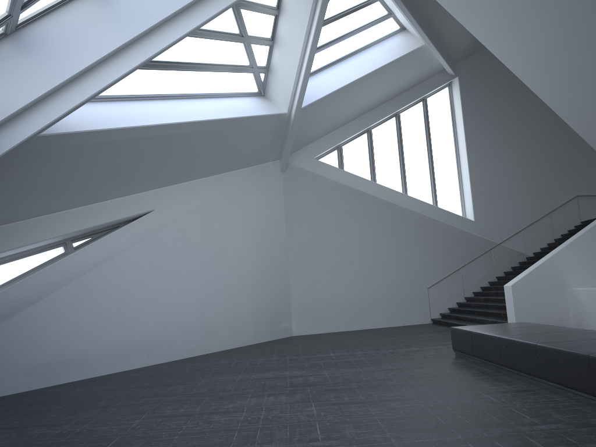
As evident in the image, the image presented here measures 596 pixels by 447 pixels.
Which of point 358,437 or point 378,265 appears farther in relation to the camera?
point 378,265

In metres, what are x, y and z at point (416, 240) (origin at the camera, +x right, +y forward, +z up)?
(4.37, 19.06, -0.61)

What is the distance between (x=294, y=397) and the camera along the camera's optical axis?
7116 millimetres

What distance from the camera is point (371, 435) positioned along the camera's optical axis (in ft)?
16.5

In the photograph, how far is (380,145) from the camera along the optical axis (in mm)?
19895

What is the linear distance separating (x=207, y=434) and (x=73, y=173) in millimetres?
6699

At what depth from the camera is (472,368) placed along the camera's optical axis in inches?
333

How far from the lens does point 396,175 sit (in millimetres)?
19888

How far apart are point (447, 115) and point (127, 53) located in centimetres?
1499

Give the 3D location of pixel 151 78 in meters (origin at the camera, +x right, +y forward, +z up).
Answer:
(-3.39, 11.91, 3.34)

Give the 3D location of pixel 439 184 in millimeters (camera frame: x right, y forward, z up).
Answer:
(5607, 20421, 1554)

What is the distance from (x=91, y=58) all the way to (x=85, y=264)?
13.8 feet

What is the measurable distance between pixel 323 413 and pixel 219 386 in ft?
9.37

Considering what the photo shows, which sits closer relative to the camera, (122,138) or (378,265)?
(122,138)

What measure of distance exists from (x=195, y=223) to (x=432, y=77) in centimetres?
1189

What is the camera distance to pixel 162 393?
8.05m

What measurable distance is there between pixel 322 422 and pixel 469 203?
16.2m

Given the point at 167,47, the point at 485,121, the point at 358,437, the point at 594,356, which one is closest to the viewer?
the point at 358,437

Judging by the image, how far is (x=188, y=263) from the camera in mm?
13220

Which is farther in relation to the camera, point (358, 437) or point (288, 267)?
point (288, 267)

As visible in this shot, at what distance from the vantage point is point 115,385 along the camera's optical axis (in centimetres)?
917

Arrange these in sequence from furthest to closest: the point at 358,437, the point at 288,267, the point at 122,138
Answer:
the point at 288,267 → the point at 122,138 → the point at 358,437

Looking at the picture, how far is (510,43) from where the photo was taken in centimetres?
1224
